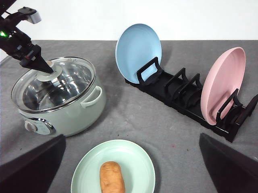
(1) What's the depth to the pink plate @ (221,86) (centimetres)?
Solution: 50.9 cm
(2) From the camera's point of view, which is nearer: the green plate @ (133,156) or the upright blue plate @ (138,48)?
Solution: the green plate
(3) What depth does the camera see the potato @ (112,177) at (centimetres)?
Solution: 40.5 cm
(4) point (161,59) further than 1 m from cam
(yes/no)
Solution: no
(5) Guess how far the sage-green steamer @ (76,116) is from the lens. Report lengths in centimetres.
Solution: 49.6 cm
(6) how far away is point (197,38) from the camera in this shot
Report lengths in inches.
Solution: 32.6 in
